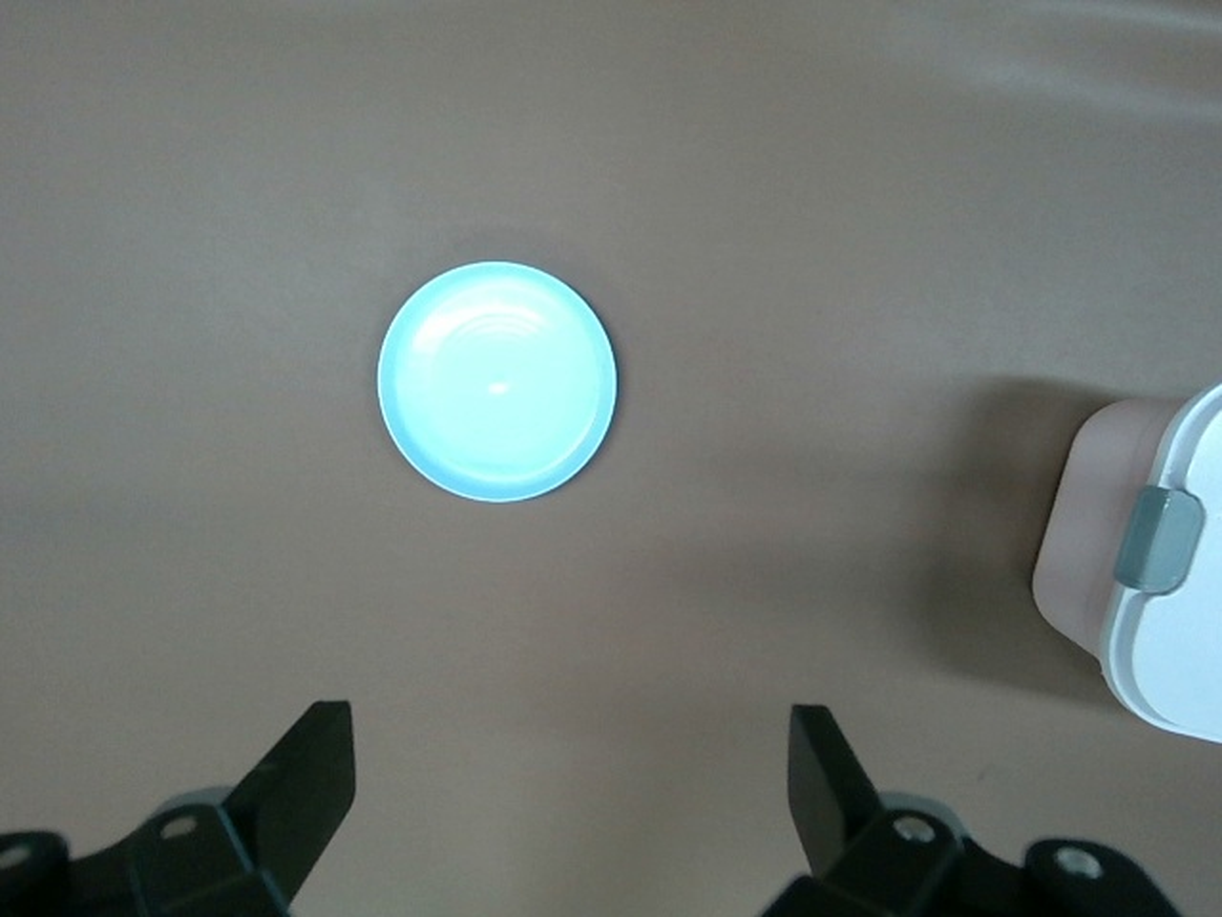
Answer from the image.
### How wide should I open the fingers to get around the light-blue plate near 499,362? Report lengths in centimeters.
around 18.6 centimetres

